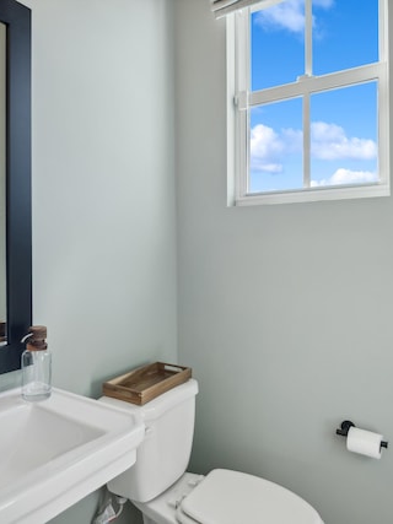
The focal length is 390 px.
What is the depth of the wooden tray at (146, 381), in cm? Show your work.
Endpoints: (112, 398), (185, 366)
Actual size ~ 30.4 cm
Apparent size = sqrt((185 - 112)**2 + (398 - 366)**2) = 80 px
Distance from the camera = focal length * actual size / apparent size = 390 * 30.4 / 80 = 148.2 cm
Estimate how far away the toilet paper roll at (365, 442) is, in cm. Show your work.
Endpoints: (346, 436), (384, 448)
Actual size ~ 13.5 cm
Apparent size = sqrt((384 - 346)**2 + (448 - 436)**2) = 40 px
Distance from the camera = focal length * actual size / apparent size = 390 * 13.5 / 40 = 131.6 cm
